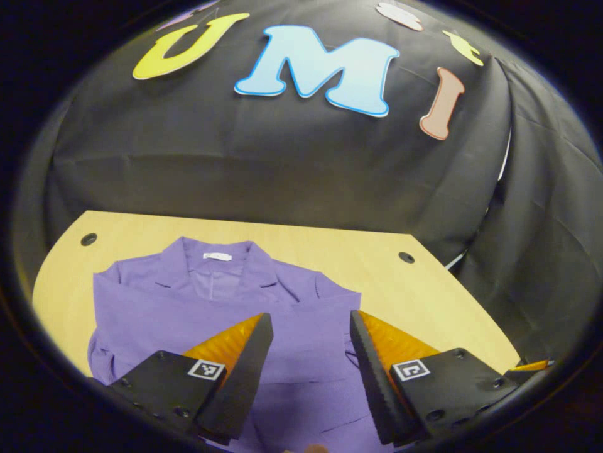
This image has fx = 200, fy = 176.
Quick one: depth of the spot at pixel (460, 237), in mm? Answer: 660 millimetres.
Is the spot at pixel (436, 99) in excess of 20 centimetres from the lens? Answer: Yes.
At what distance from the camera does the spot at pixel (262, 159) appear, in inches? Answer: 18.9 inches.
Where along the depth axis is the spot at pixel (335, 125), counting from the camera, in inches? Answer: 17.9 inches.
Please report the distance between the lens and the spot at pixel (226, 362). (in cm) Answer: 7.2 centimetres.
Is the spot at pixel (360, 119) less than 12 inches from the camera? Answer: No.
